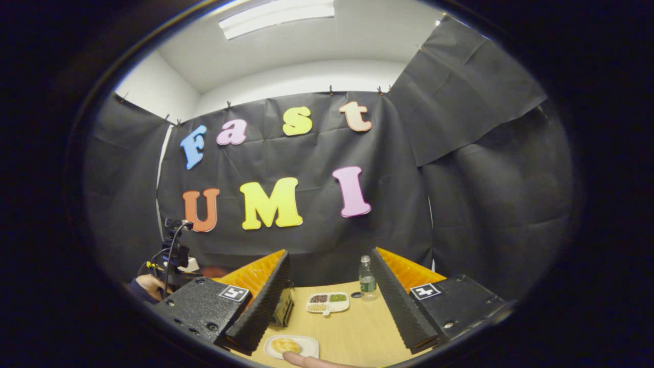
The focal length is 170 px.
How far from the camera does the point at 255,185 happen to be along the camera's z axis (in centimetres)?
87.7

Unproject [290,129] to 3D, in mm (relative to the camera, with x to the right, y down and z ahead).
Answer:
(-238, -413, 956)

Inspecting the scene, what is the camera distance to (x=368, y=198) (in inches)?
34.48

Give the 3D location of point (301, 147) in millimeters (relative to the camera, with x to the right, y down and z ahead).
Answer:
(-158, -268, 938)

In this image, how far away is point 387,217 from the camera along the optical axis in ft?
2.86

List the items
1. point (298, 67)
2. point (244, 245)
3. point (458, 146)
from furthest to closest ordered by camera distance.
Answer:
point (298, 67) > point (244, 245) > point (458, 146)

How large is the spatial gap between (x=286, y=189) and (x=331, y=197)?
254mm

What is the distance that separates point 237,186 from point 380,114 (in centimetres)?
106.8

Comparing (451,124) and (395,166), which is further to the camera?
(395,166)

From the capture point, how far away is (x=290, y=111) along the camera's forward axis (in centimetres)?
99.0

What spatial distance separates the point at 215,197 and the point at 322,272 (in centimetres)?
78.6

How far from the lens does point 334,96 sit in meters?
1.05

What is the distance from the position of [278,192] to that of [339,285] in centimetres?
64.1

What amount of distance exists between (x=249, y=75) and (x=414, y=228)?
2.21 m

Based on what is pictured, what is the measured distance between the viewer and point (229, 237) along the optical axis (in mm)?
775

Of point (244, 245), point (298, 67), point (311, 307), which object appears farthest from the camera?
point (298, 67)

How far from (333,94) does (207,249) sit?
1475 mm

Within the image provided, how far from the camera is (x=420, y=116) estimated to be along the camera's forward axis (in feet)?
2.54

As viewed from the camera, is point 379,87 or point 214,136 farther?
point 379,87

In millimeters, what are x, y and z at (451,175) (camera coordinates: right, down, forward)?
(606, -66, 634)

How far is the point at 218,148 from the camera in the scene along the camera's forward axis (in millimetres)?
886

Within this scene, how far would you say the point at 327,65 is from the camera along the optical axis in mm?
1281

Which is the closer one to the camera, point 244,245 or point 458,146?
point 458,146
